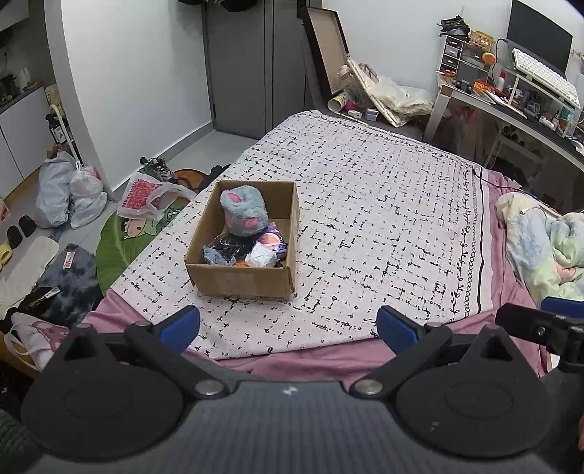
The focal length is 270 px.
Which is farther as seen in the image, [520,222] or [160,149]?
[160,149]

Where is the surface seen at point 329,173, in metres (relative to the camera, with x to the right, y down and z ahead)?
(0.097, -0.173, 0.652)

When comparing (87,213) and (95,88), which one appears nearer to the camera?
(95,88)

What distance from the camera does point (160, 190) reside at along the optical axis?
1.147m

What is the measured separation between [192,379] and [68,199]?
1.556m

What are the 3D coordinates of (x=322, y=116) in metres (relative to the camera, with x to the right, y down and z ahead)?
(0.116, -0.453, 0.886)

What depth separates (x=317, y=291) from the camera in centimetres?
43.9

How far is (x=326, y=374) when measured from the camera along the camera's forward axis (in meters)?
0.344

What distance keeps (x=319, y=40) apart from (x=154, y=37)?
902mm

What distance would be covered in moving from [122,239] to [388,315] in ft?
4.169

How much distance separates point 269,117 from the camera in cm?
155.8

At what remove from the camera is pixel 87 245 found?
1069 mm

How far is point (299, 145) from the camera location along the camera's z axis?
74.5 centimetres

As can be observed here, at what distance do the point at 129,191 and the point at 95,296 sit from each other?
21.43 inches

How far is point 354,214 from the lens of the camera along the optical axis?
55.8 cm

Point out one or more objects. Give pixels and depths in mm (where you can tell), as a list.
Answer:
- patterned white blanket (383, 218): 547 mm
- brown cardboard box (226, 280): 384 mm
- pink sheet (309, 359): 354 mm
- crumpled pastel duvet (544, 240)
- cluttered desk (511, 105)

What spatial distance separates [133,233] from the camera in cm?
111.8
